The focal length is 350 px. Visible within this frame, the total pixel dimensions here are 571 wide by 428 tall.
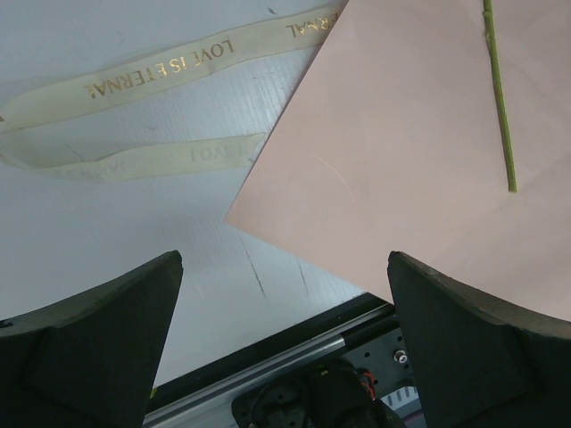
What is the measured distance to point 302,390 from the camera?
35.6 centimetres

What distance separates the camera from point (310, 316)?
13.62 inches

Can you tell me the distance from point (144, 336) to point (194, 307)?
206 millimetres

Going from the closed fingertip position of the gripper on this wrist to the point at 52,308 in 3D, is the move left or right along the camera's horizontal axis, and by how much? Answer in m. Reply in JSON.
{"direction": "left", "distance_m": 0.056}

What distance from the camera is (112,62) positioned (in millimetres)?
245

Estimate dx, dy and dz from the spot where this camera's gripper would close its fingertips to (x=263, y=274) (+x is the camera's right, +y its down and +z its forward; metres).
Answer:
(-0.020, 0.033, 0.170)

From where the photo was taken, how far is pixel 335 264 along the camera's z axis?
33.8 centimetres

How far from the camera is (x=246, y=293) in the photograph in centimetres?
32.0

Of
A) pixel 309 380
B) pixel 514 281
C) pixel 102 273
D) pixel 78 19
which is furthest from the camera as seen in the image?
pixel 514 281

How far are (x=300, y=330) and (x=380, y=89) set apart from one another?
0.239m

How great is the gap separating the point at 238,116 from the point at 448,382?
23.8 cm

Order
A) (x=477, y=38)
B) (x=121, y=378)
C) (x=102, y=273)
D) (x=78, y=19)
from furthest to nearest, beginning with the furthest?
(x=477, y=38) > (x=102, y=273) > (x=78, y=19) > (x=121, y=378)

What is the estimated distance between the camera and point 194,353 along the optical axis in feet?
1.053

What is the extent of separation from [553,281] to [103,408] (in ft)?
1.665

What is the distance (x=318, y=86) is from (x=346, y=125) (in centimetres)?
4.1

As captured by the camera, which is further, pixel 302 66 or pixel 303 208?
pixel 303 208

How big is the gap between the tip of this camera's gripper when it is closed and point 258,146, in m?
0.160

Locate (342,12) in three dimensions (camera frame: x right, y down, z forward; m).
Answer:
(0.044, -0.164, 0.275)

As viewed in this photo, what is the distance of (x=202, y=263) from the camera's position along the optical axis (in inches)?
11.87

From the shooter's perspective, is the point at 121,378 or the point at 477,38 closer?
the point at 121,378

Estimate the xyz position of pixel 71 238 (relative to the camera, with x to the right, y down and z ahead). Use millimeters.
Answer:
(-166, 15, 268)

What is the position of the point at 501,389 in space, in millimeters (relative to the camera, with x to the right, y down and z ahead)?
(43, 34, 70)

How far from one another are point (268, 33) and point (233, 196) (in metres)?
0.130

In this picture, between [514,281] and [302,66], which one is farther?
[514,281]

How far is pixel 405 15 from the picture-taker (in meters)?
0.292

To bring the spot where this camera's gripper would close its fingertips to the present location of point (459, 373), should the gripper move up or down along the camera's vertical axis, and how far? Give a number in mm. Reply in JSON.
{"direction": "down", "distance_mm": 22}

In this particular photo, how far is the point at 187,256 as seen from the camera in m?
0.296
